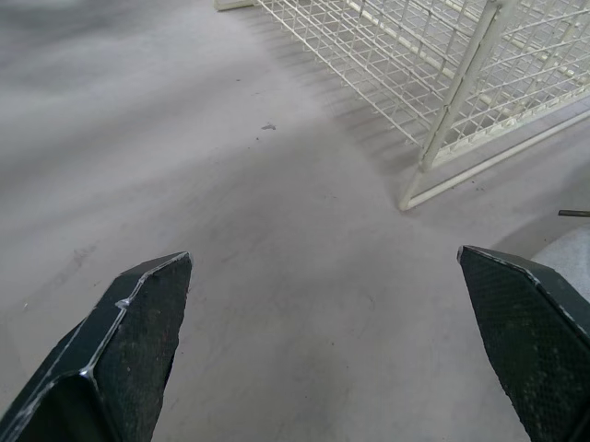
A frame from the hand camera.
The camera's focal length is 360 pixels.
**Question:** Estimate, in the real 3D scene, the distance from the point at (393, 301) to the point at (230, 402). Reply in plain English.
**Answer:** Roughly 6.8 cm.

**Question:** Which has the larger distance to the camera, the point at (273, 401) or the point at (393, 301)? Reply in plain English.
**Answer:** Farther: the point at (393, 301)

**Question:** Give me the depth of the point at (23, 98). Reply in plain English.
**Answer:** Close to 19.6 cm.

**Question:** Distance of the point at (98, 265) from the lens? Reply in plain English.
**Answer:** Close to 14.1 cm.

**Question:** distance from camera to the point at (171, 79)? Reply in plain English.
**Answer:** Close to 21.5 cm.

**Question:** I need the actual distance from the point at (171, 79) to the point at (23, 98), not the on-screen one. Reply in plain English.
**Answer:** Around 7.9 cm, point to point.

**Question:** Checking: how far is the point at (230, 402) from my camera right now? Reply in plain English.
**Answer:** Depth: 11.3 cm.

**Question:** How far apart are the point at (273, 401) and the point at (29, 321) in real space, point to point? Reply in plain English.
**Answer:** It comes to 9.0 cm.

